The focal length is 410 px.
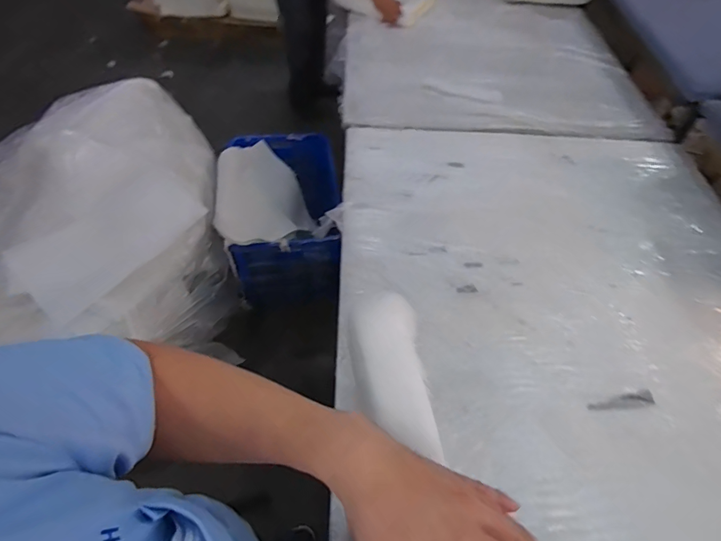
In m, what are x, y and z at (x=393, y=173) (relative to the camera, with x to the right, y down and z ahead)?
(0.107, -0.304, 1.291)

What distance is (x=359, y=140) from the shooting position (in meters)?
1.41

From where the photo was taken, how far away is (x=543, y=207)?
1.21m

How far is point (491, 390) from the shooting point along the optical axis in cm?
88.6

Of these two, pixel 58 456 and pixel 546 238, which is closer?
pixel 58 456

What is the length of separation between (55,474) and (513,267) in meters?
1.07

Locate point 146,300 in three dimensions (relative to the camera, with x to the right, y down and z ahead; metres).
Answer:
(-0.630, 0.087, 1.235)

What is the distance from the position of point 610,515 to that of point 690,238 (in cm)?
86.7

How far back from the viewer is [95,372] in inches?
11.37

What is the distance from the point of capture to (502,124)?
1487mm

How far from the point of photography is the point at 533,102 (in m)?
1.56

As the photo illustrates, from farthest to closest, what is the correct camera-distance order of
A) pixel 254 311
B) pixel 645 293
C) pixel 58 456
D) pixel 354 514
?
pixel 254 311 > pixel 645 293 > pixel 354 514 > pixel 58 456

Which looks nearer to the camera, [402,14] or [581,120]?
[581,120]

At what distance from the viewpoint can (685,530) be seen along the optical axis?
75.8 centimetres

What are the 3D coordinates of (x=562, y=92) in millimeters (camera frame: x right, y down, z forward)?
(800, -703, 1601)

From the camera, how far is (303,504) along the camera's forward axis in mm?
1268

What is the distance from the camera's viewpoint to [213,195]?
5.122 ft

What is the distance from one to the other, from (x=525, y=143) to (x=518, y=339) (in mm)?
764

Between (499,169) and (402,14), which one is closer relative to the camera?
(499,169)

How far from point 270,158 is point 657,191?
1438mm

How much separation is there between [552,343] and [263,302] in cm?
112.2

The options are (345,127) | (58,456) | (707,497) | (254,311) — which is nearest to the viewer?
(58,456)

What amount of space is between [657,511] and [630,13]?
7.785ft
